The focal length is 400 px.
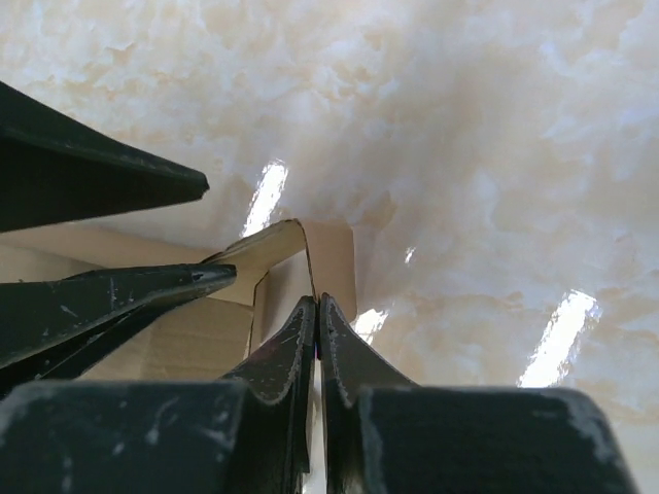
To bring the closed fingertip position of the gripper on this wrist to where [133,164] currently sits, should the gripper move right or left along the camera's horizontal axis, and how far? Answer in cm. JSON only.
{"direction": "left", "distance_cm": 5.9}

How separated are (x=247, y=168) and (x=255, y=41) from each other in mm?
75

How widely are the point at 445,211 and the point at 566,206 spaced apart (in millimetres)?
54

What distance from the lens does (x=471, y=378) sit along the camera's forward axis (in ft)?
0.66

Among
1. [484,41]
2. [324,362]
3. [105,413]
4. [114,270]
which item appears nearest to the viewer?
[105,413]

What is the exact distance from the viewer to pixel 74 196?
13.0 cm

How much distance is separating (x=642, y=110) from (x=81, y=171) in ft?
0.72

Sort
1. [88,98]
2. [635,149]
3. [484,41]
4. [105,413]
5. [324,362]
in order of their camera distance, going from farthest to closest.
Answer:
[88,98] > [484,41] > [635,149] > [324,362] > [105,413]

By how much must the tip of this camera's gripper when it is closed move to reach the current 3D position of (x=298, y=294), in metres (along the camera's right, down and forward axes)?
(-0.014, 0.005, 0.084)

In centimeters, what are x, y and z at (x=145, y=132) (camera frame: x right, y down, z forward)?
(-12.4, -7.9, 26.9)

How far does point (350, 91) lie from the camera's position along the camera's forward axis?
0.718 feet

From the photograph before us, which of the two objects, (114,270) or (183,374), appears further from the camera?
(183,374)

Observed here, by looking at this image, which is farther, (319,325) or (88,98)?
(88,98)

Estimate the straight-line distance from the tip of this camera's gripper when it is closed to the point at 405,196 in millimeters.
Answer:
89

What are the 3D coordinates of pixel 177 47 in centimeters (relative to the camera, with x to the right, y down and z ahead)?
(-9.8, -13.1, 25.8)

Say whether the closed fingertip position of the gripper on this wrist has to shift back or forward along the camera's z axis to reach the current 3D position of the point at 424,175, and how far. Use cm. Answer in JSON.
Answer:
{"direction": "forward", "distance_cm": 5.7}

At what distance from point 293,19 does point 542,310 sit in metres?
0.20

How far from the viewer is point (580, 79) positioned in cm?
18.1

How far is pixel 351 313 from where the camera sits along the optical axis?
0.667 ft

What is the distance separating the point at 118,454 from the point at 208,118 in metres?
0.25

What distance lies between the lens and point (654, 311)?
6.82 inches

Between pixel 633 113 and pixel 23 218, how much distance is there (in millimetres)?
243

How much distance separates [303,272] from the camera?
231 millimetres

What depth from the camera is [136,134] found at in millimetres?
272

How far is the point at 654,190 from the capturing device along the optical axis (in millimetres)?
172

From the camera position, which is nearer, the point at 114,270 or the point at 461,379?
the point at 114,270

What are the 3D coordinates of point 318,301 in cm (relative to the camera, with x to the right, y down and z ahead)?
(-0.4, 1.7, 13.9)
